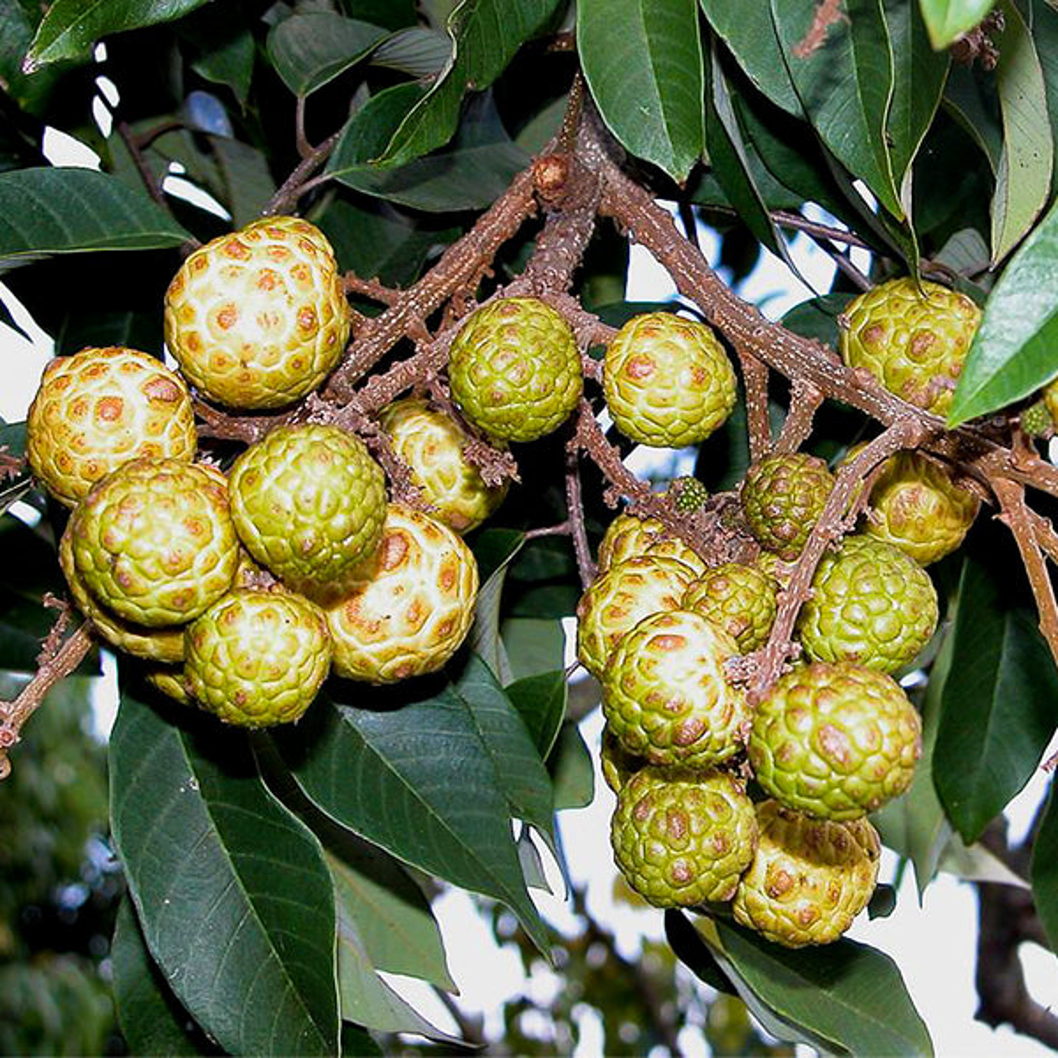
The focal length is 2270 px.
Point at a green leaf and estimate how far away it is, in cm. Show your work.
Pixel: (223, 886)
Opposite edges: (127, 695), (300, 1051)
Size in the image = sqrt((300 - 127)**2 + (1051 - 695)**2) = 396 px
Physical size ~ 6.5 cm
Depth = focal length * physical size / size in the image = 2270 * 6.5 / 396 = 37.3 cm
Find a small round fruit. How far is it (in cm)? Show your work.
Pixel: (258, 314)
Opposite edges: (205, 395), (314, 228)
Size in the image = sqrt((314 - 205)**2 + (395 - 228)**2) = 199 px
Physical size ~ 3.1 cm
Depth = focal length * physical size / size in the image = 2270 * 3.1 / 199 = 35.4 cm
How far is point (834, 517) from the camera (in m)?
0.327
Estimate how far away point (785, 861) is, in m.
0.351
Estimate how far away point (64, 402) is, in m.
0.346
